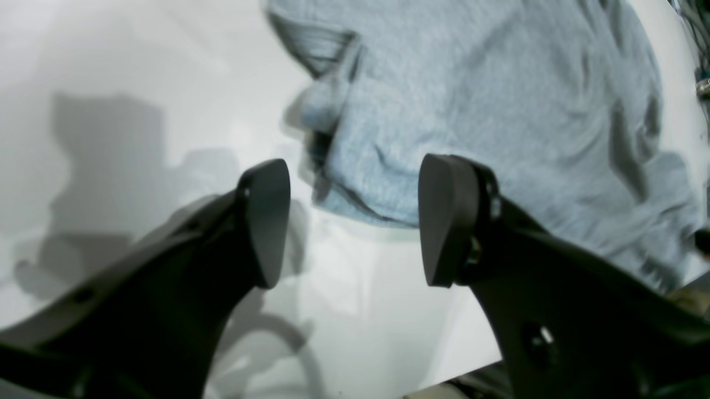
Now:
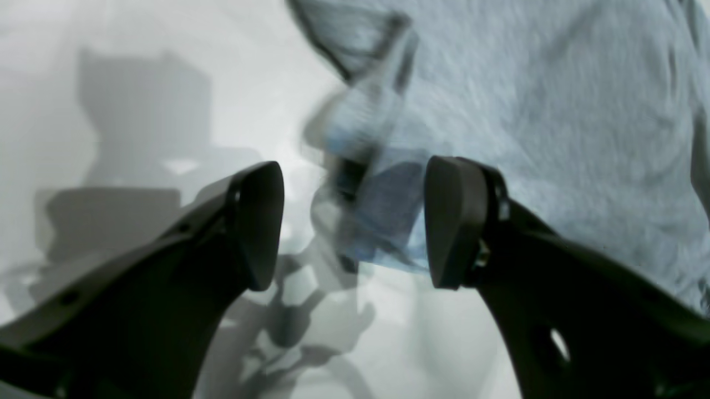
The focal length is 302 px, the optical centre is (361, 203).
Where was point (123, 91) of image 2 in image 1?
[154, 84]
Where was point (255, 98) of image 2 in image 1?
[248, 91]
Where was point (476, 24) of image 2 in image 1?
[411, 40]
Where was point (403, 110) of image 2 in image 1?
[353, 94]
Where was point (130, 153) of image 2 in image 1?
[158, 128]
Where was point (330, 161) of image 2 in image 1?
[308, 136]
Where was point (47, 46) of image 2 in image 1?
[99, 52]
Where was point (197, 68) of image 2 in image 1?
[206, 69]
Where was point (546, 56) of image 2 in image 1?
[468, 63]
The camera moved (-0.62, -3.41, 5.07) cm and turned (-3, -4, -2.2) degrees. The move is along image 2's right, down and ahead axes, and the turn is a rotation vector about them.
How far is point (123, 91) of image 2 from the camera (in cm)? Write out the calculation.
In image 1: (154, 84)
Lens distortion: small
With the camera's turn undone = (154, 84) rotated by (3, 4, 2.2) degrees = (184, 64)
Shift in x = 184 − 123 = 61 px
Pixels from centre = 184 − 361 = -177 px
Depth = (focal length × move right − pixels from centre × move ahead) / shift = (302 × (-0.62) − (-177) × 5.07) / 61 = (-187.24 − (-897.39)) / 61 = 710.15 / 61 = 11.6 cm
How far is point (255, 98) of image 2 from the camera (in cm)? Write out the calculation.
In image 1: (248, 91)
Lens distortion: small
With the camera's turn undone = (248, 91) rotated by (3, 4, 2.2) degrees = (274, 72)
Shift in y = 72 − 98 = -26 px
Pixels from centre = 72 − 203 = -131 px
Depth = (focal length × move down − pixels from centre × move ahead) / shift = (302 × (-3.41) − (-131) × 5.07) / (-26) = (-1029.82 − (-664.17)) / (-26) = -365.65 / (-26) = 14.1 cm
